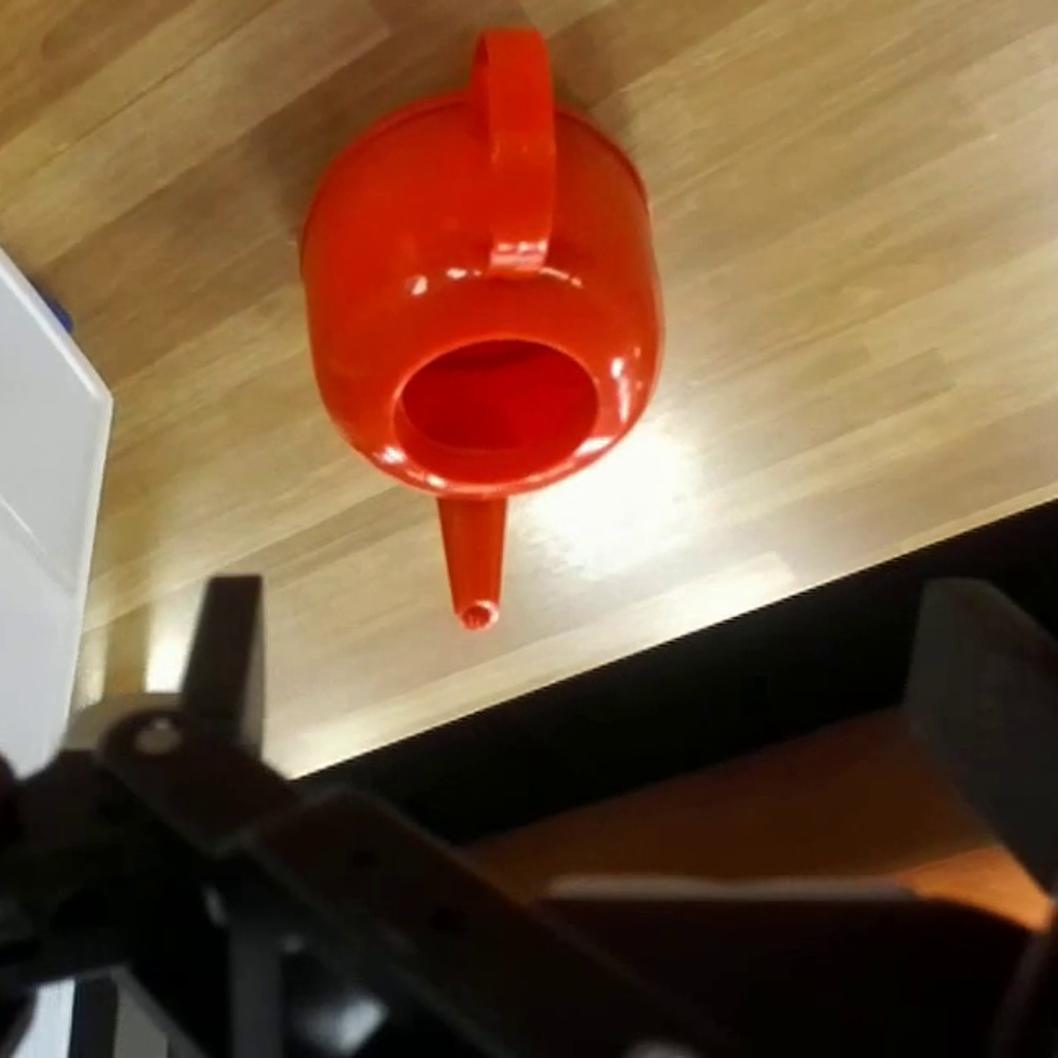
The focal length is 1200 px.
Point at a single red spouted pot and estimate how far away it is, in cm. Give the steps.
Position in the image: (454, 309)
Edge pixels: (335, 424), (650, 226)
Span in pixels = √((650 - 335)² + (424 - 226)²) = 372 px
Actual span ≈ 10.9 cm
Distance from the camera = focal length × actual span / span in pixels = 1200 × 10.9 / 372 = 35.2 cm
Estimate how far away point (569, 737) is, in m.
2.35
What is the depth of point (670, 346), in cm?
45.4
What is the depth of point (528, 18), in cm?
35.3
